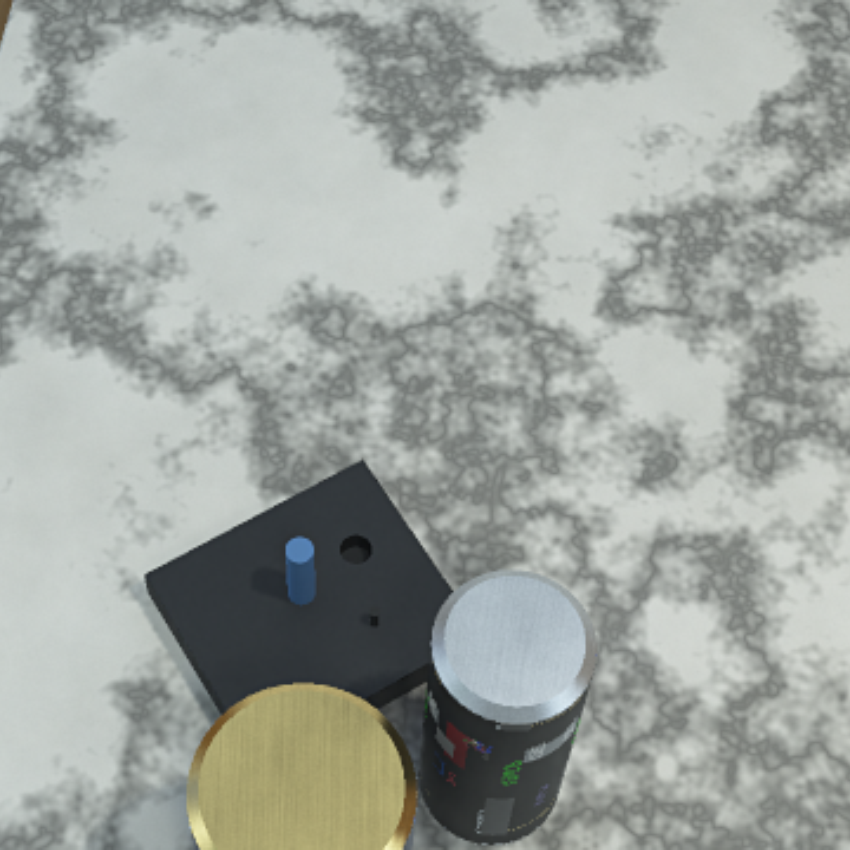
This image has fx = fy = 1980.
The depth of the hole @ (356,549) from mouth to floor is 1cm.
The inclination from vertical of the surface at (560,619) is 90°.
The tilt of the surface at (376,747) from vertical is 89°.
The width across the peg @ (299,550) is 1cm.
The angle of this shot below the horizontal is 61°.
